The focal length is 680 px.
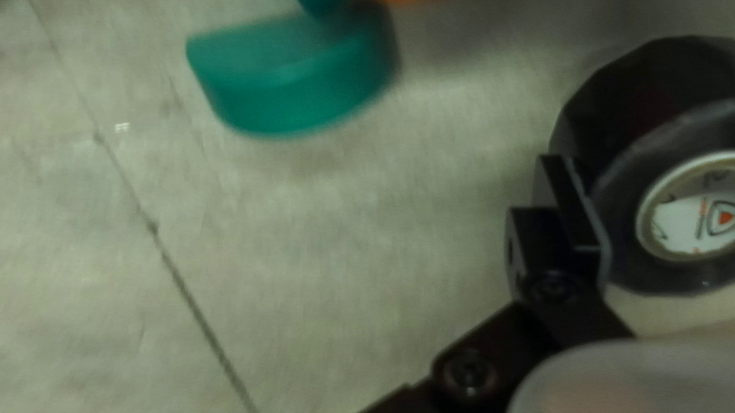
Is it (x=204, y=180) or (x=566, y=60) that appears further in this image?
(x=204, y=180)

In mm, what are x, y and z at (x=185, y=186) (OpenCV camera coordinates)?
(-56, -6, 215)

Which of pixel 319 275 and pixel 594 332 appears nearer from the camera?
pixel 594 332

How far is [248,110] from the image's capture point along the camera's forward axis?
165mm

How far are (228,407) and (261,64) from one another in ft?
0.640

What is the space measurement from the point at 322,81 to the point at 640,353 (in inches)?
4.01

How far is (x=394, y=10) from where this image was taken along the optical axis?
17.5cm

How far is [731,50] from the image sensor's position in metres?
0.138

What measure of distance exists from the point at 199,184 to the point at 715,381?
169 mm

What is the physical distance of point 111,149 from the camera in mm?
202

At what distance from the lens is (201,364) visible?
0.929 ft

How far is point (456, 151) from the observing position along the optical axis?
211 millimetres

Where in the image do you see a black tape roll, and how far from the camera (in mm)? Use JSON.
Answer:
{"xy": [637, 106], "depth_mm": 132}

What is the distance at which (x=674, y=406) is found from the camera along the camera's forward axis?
0.072m

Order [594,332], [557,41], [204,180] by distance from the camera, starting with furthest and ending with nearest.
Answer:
[204,180], [557,41], [594,332]

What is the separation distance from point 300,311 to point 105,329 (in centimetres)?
7.2

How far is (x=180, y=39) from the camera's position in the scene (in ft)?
0.584

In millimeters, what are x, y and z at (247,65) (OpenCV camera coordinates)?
(-28, -33, 161)
